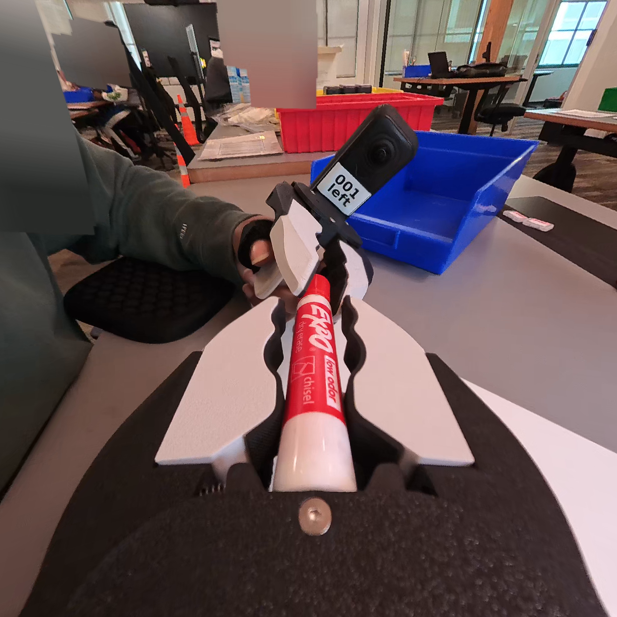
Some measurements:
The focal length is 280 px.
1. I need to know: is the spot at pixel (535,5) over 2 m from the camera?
yes
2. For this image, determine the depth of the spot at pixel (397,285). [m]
0.335 m
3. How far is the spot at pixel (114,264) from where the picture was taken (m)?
0.365 m
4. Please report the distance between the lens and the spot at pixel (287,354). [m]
0.255 m
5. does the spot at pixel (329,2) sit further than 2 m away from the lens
yes
